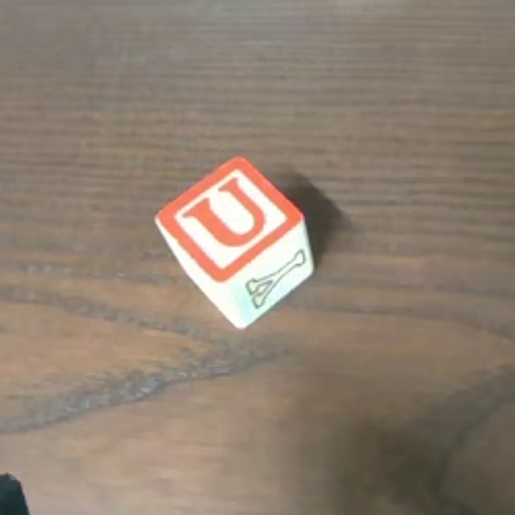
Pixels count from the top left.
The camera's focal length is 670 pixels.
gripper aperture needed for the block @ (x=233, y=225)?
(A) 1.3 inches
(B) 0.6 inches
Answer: A
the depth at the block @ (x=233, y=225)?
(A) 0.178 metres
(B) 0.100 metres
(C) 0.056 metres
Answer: A
